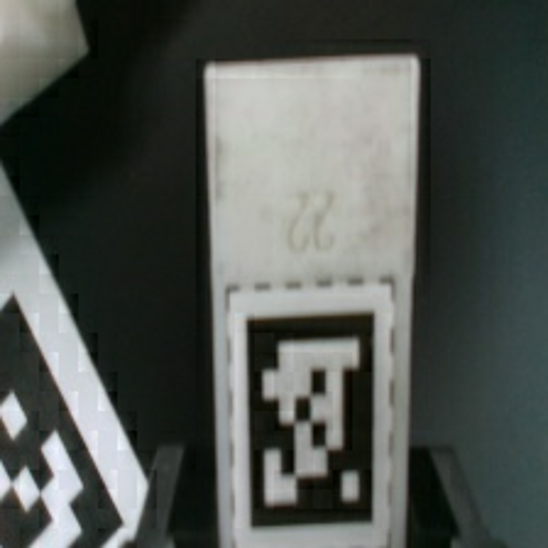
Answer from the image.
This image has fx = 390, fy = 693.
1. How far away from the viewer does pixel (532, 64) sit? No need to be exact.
About 93 mm.
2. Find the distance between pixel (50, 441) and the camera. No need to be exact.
It's roughly 112 mm from the lens.
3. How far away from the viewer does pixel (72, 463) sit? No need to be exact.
Close to 113 mm.
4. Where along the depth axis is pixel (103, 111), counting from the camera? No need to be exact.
98 mm from the camera.
